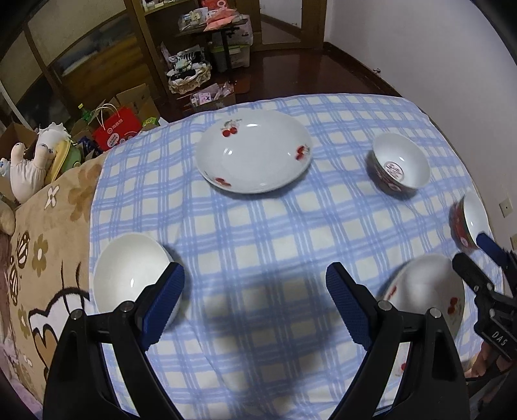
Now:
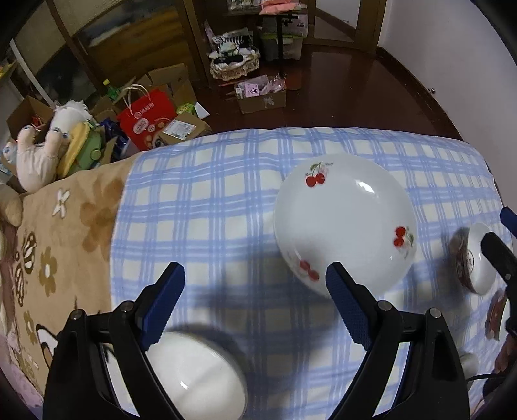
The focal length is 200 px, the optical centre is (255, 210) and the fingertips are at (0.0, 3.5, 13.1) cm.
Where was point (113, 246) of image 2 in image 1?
[92, 209]
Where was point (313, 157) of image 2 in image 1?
[228, 119]
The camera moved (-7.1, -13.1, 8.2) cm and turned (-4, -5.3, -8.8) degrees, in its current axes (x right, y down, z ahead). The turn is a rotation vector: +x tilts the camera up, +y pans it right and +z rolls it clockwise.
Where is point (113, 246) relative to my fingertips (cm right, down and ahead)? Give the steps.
In image 1: (92, 209)
Lens distortion: too large to triangulate
Depth by eye ≈ 24.0 cm
Right of the camera ≈ -21.3 cm
Down from the camera ≈ 5.5 cm
Offset = (right, down, depth) - fingertips = (-21.3, 5.5, 24.0) - (0.0, 3.5, 13.1) = (-21.3, 2.0, 10.9) cm
Would the fingertips close on that exact spot? no
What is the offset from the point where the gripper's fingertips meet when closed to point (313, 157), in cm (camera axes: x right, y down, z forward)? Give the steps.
In image 1: (228, 119)
Lens distortion: too large to triangulate
Depth by eye ≈ 26.5 cm
Right of the camera ≈ 8.1 cm
Down from the camera ≈ -7.5 cm
Offset = (right, down, depth) - fingertips = (8.1, -7.5, 26.5) - (0.0, 3.5, 13.1) = (8.1, -11.0, 13.4) cm
Would the fingertips close on that exact spot? no
